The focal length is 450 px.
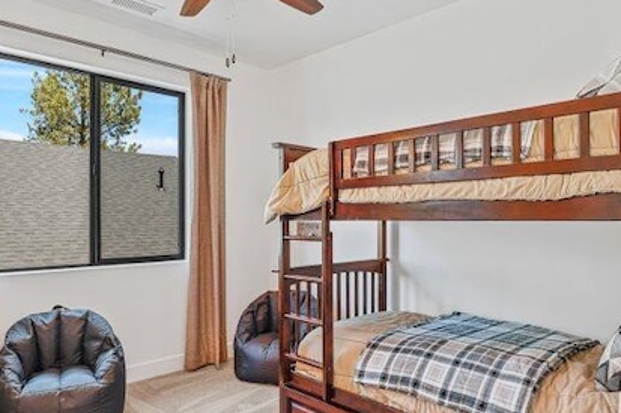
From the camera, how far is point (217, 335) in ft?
13.0

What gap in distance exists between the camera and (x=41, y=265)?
3.26 m

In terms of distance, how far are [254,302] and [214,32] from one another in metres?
2.30

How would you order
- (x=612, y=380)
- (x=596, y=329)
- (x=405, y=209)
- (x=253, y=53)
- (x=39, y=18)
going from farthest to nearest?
(x=253, y=53), (x=39, y=18), (x=596, y=329), (x=405, y=209), (x=612, y=380)

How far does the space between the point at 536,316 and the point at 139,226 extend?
10.0ft

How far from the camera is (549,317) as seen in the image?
286 centimetres

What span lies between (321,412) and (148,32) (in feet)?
10.3

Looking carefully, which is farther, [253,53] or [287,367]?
[253,53]

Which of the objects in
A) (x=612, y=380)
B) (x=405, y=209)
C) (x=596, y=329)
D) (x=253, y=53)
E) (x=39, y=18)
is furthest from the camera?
(x=253, y=53)

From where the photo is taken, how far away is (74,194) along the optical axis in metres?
3.44

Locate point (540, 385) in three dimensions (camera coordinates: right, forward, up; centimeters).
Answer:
(95, 187, -74)

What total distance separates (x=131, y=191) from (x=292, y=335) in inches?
73.2

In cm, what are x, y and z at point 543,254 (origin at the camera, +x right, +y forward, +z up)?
(147, 290, -31)

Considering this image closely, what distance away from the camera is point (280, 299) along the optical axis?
2.85m

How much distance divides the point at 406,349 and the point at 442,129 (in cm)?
111

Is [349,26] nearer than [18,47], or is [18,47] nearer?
[18,47]

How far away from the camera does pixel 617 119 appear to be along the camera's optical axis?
165 centimetres

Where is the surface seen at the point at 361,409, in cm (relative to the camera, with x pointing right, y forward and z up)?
(27, 239, -109)

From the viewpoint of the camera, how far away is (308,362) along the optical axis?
2.65 m

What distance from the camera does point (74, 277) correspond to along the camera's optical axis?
3.36m

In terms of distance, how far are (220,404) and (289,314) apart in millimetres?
943

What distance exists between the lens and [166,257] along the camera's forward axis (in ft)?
13.0

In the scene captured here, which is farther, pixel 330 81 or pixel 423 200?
pixel 330 81
